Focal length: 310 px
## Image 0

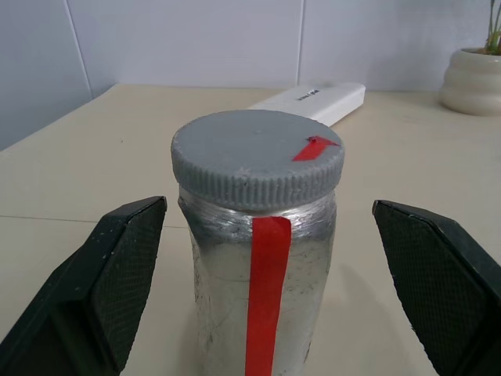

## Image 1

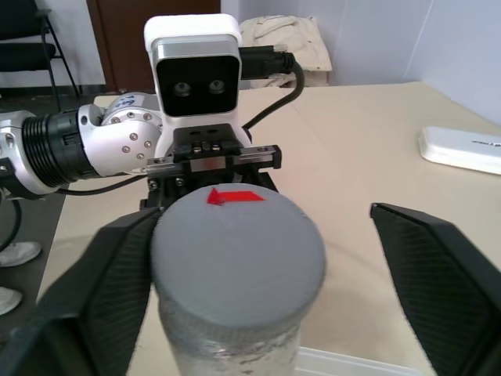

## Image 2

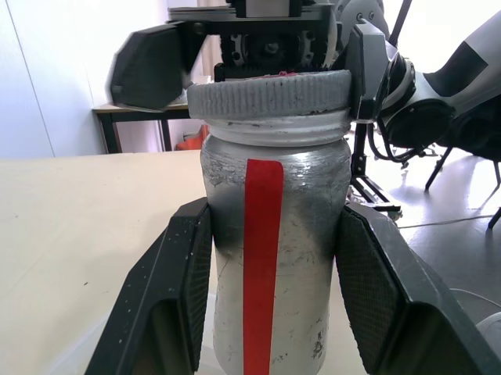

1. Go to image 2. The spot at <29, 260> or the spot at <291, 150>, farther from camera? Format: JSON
{"value": "spot at <29, 260>"}
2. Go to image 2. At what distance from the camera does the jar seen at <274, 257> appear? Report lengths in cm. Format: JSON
{"value_cm": 8.2}
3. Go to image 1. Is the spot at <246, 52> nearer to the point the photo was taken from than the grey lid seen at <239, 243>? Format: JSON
{"value": false}
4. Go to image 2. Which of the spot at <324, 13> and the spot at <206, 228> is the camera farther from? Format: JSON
{"value": "spot at <324, 13>"}
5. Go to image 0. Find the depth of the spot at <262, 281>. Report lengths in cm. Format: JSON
{"value_cm": 7.7}
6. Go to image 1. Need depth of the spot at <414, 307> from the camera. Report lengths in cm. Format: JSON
{"value_cm": 7.7}
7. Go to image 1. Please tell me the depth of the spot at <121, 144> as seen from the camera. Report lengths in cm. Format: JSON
{"value_cm": 23.8}
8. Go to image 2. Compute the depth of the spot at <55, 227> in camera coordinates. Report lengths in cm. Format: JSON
{"value_cm": 43.5}
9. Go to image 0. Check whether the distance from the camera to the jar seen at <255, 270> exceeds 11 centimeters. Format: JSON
{"value": false}
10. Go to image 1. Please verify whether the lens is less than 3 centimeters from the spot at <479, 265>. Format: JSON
{"value": false}
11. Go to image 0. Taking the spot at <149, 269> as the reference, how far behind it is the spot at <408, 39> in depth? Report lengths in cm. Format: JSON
{"value_cm": 44.5}
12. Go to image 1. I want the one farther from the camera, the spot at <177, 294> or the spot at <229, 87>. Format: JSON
{"value": "spot at <229, 87>"}
